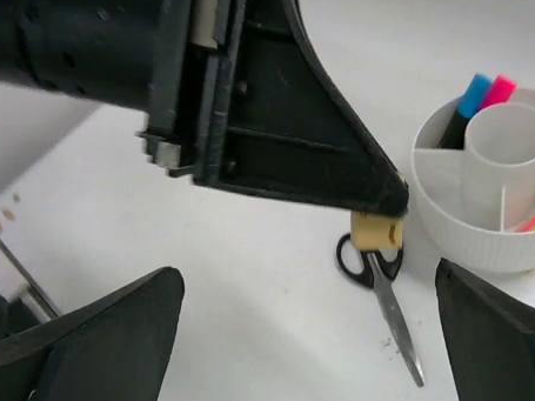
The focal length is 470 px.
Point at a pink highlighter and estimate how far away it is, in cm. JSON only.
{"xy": [503, 87], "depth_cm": 38.4}
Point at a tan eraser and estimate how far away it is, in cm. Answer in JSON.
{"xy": [373, 232], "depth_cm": 20.3}
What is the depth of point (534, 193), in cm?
36.1
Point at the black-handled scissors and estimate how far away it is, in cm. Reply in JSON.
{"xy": [381, 271], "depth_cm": 43.8}
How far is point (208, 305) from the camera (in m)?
0.466
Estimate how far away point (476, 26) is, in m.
0.586
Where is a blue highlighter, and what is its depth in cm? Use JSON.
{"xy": [475, 94], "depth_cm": 39.0}
